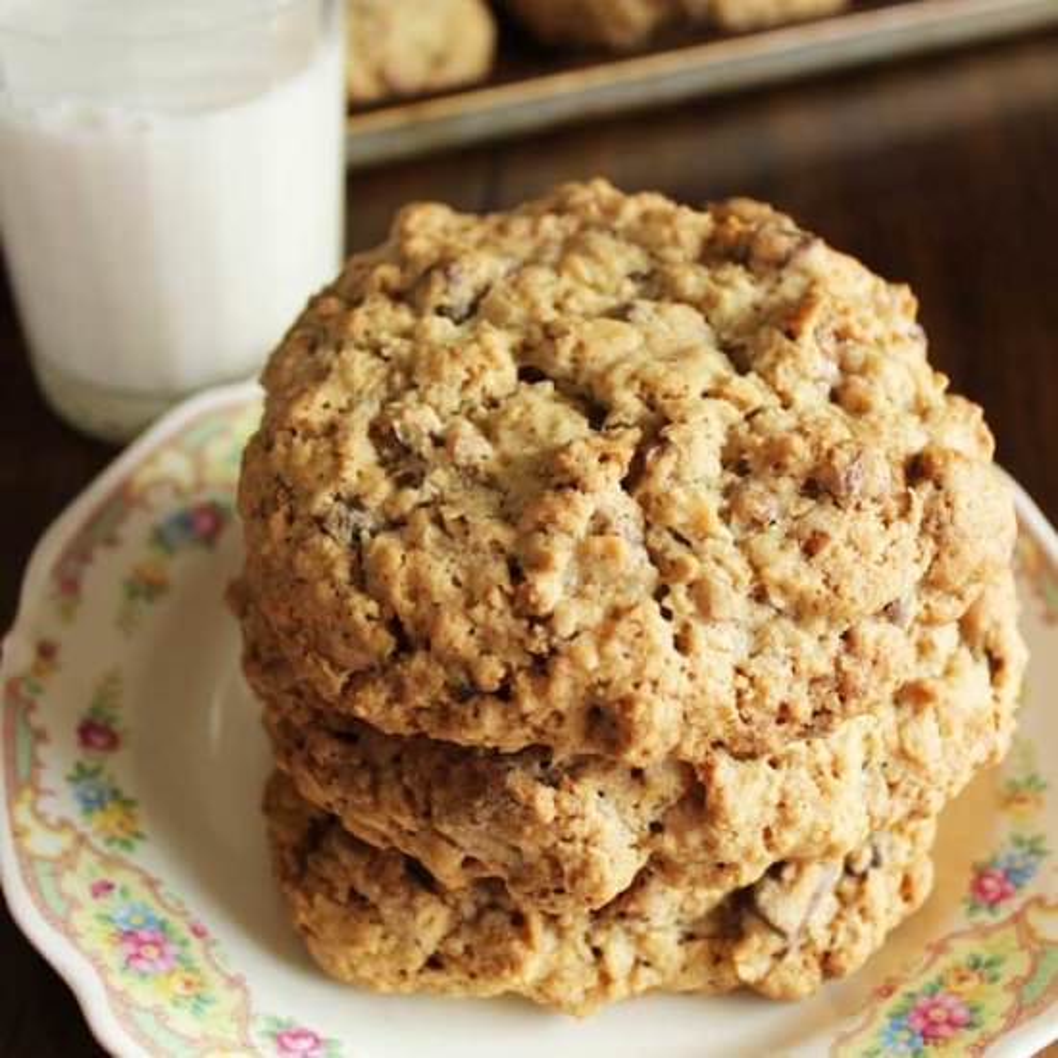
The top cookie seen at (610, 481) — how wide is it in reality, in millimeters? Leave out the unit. 98
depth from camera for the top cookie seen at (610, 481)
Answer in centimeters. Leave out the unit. 36.6
